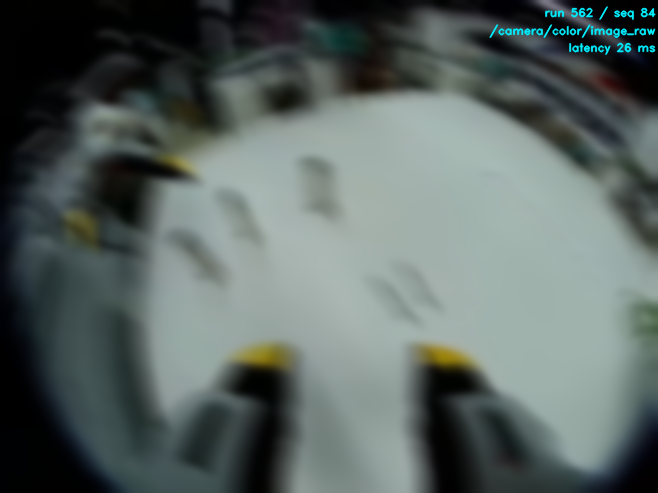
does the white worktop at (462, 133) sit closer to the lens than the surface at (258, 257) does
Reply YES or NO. NO.
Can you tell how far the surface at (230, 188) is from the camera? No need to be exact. About 30 cm.
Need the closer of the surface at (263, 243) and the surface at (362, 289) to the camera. The surface at (362, 289).
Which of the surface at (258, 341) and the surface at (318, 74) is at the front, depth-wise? The surface at (258, 341).
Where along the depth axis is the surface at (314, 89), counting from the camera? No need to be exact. About 158 cm.
